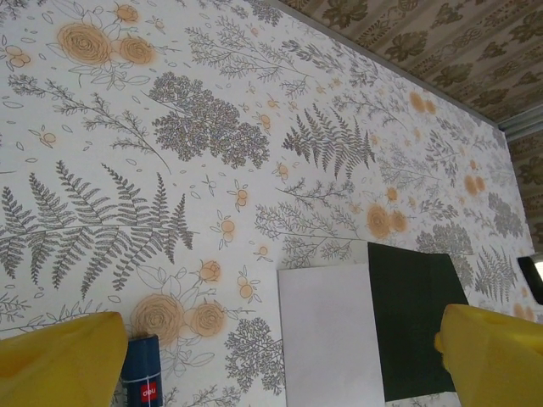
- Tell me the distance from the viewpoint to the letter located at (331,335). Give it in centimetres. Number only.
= 30.3
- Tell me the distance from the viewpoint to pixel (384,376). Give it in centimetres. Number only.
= 36.2
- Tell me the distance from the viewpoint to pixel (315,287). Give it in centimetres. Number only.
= 31.0
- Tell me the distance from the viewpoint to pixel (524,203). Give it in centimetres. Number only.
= 76.1
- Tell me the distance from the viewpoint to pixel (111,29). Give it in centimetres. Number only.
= 29.5
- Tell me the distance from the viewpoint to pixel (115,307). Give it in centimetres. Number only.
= 24.0
